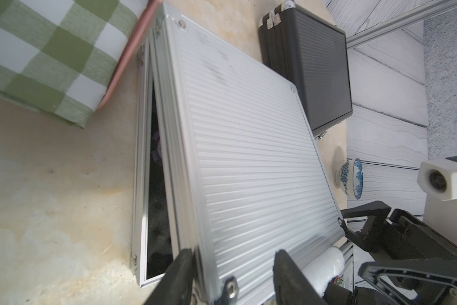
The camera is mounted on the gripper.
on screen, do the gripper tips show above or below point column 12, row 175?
Below.
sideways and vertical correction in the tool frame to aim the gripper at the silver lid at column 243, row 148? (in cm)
1.1 centimeters to the right / 2.7 centimeters up.
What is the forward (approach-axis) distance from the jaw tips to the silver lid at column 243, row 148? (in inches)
About 2.5 inches.
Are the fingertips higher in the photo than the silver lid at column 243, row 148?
No.
